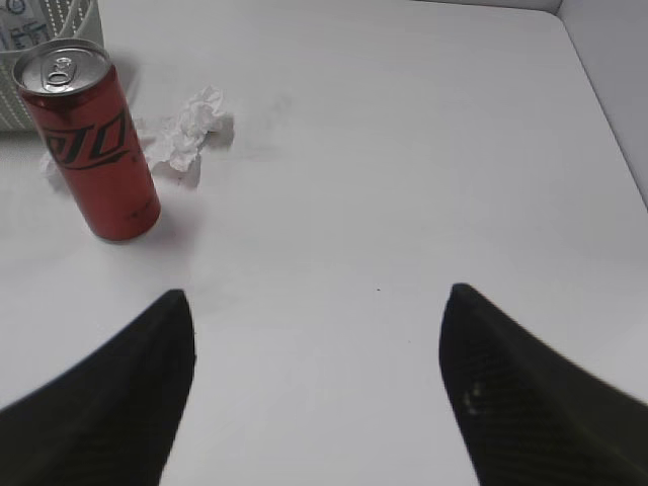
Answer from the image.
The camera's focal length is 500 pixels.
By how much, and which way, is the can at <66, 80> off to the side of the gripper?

Left: 14.0cm

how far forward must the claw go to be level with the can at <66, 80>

About 19.6cm

